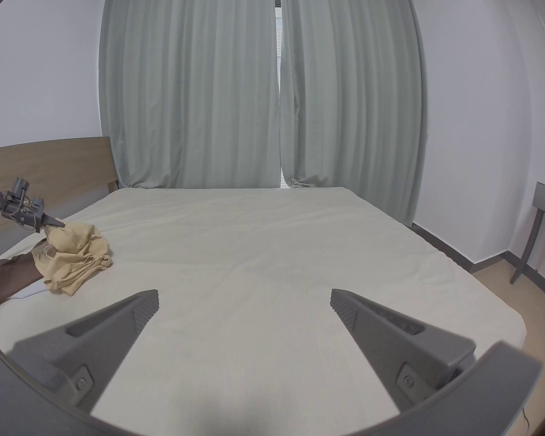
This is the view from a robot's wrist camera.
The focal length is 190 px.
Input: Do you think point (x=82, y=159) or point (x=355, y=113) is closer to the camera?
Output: Point (x=82, y=159)
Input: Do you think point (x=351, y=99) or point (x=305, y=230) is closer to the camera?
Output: Point (x=305, y=230)
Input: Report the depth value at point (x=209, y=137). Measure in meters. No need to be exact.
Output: 1.3 meters
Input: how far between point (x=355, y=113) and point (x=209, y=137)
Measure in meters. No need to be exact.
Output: 1.2 meters
